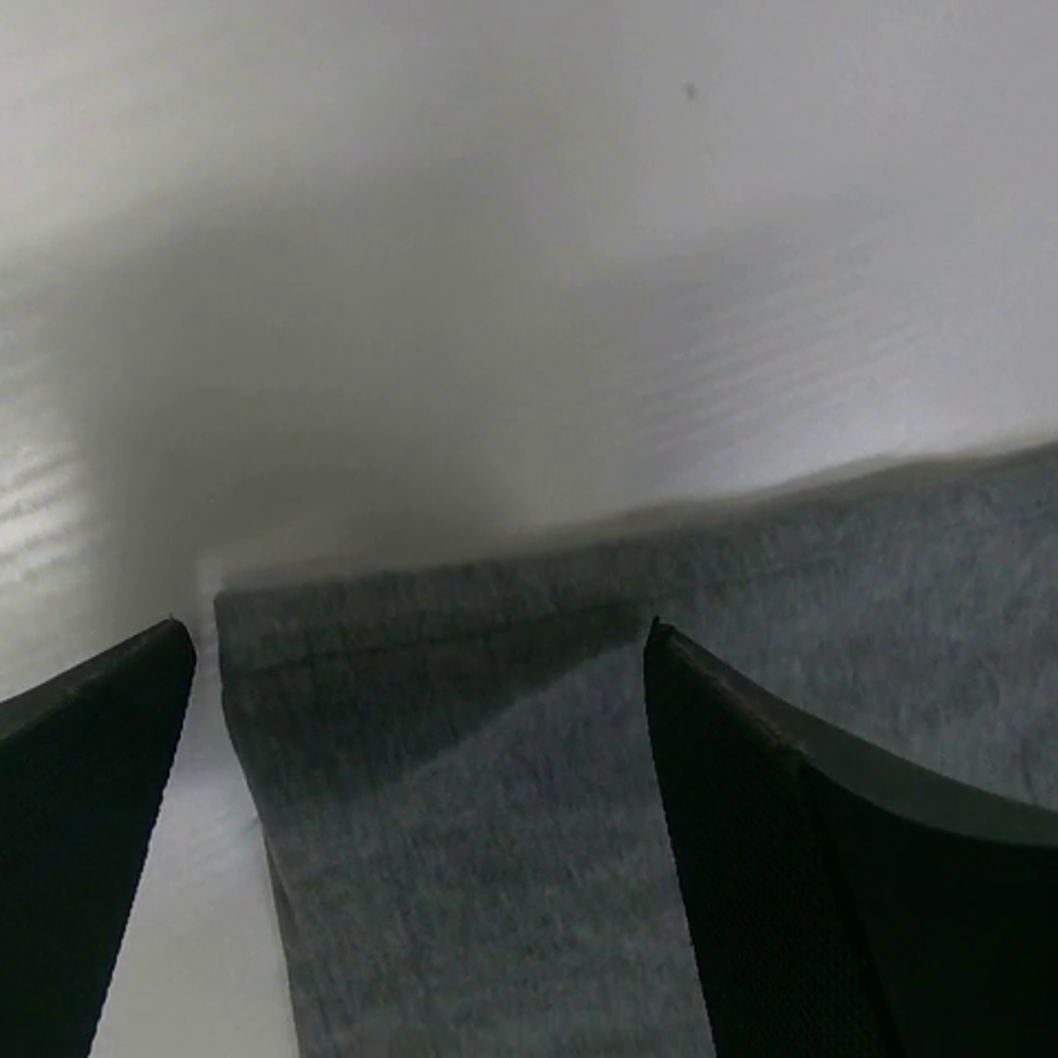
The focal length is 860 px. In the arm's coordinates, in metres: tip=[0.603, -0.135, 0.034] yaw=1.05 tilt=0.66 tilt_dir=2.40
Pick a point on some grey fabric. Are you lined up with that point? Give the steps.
Grey fabric: at (439, 732)
Spot straight below the gripper: (399, 602)
Error right in the picture ≈ 0.009 m
Error up in the picture ≈ -0.027 m
Picture right, in the arm's axes = (cos(yaw), sin(yaw)) = (cos(1.05), sin(1.05)) = (0.498, 0.867)
Picture up, in the arm's axes = (-sin(yaw), cos(yaw)) = (-0.867, 0.498)
Move = error right · picture right + error up · picture up = 0.009 · (0.498, 0.867) + (-0.027) · (-0.867, 0.498) = (0.028, -0.006) m
Target = tip + move = (0.603, -0.135) + (0.028, -0.006) = (0.631, -0.141) m
Distance to move = √(0.028² + (-0.006)²) = 0.029 m
Lined up (within 0.02 m)? 0.029 ≥ 0.02, so no
